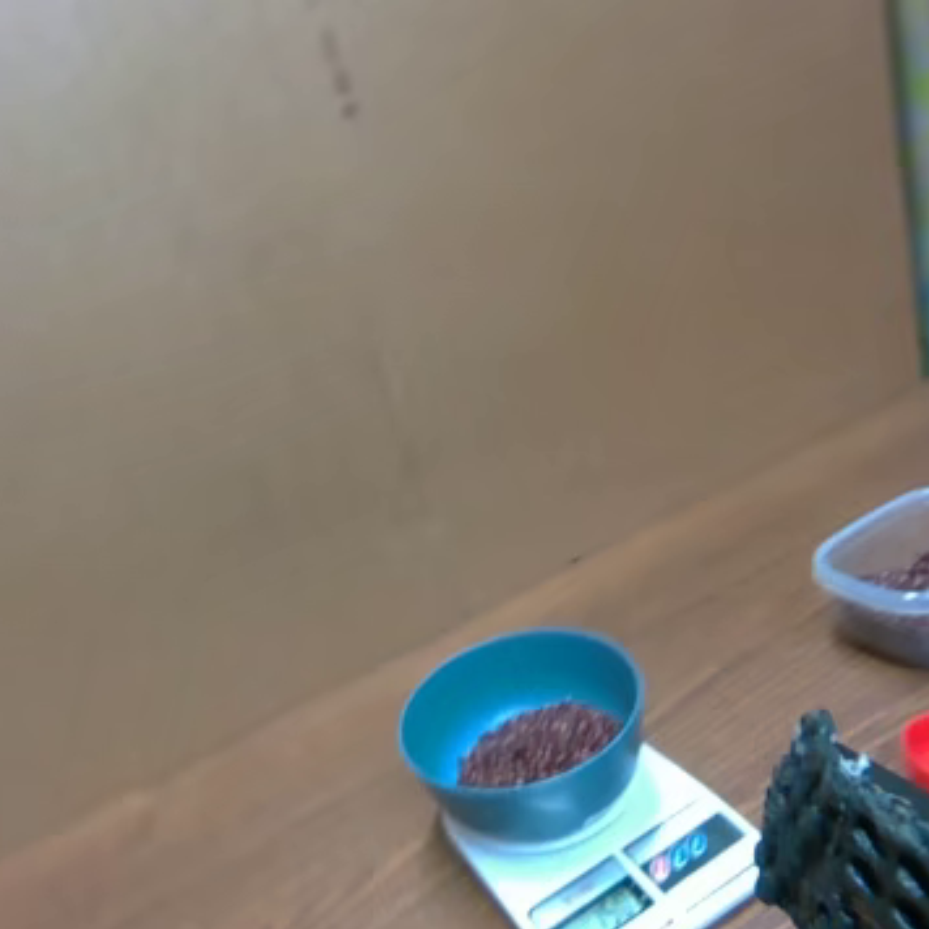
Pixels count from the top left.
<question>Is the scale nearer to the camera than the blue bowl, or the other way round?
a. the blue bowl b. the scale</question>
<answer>b. the scale</answer>
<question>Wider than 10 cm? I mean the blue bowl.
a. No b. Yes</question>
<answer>b. Yes</answer>
